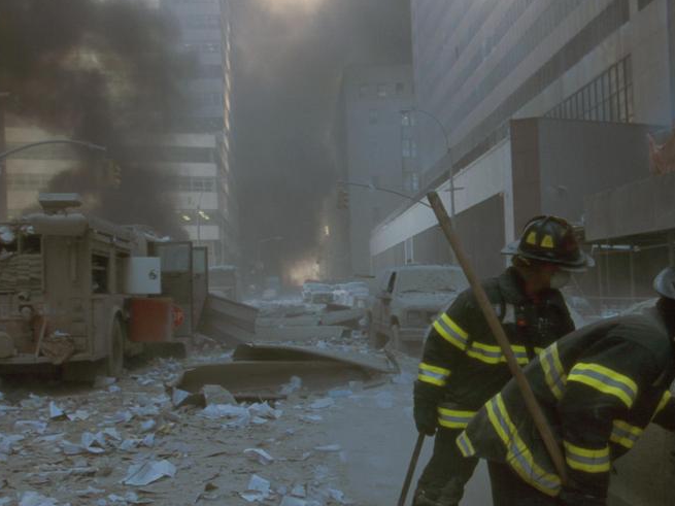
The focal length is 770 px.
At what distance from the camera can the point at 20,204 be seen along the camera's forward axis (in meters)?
51.5

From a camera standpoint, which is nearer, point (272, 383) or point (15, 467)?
point (15, 467)

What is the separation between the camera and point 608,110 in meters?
36.1

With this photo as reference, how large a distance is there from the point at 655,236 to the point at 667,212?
8.97ft

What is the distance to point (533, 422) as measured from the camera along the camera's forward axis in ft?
8.51

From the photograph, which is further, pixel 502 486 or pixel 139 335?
pixel 139 335

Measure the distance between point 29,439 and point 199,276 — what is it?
886 centimetres

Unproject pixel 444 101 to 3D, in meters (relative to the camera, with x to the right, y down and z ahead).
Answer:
(9.62, -13.51, 70.61)

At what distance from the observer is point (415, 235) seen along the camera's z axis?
60.8m

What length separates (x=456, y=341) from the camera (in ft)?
11.2

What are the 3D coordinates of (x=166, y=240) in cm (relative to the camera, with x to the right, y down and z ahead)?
(-342, -24, 1551)

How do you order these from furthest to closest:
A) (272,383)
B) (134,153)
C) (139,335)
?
(134,153)
(139,335)
(272,383)

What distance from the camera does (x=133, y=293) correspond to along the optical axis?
12260 mm

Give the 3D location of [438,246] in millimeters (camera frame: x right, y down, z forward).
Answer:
(6884, -382, 52896)

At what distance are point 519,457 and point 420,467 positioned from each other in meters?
3.30

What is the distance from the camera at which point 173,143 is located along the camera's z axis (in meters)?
74.7

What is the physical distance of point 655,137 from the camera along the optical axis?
73.3ft

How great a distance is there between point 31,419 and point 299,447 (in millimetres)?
3235

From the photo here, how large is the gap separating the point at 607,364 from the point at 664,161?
21430 millimetres

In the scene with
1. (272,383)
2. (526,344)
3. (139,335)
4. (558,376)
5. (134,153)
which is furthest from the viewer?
(134,153)

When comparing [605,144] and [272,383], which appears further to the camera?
[605,144]

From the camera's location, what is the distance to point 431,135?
7850 centimetres

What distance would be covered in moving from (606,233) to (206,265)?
1404 cm
